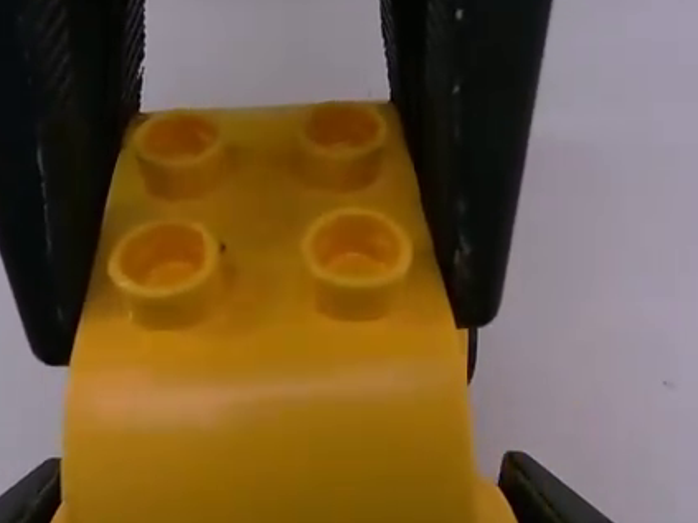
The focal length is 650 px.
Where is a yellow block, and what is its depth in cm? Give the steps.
Position in the image: (269, 447)
Edge pixels: (72, 378), (464, 363)
Size in the image = √((464 - 72)² + (378 - 363)²) = 392 px
Physical size ≈ 3.6 cm
Depth = focal length · physical size / size in the image = 650 · 3.6 / 392 = 6.0 cm
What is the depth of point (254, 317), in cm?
6.2
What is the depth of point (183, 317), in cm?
6.1
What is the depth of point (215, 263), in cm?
6.3
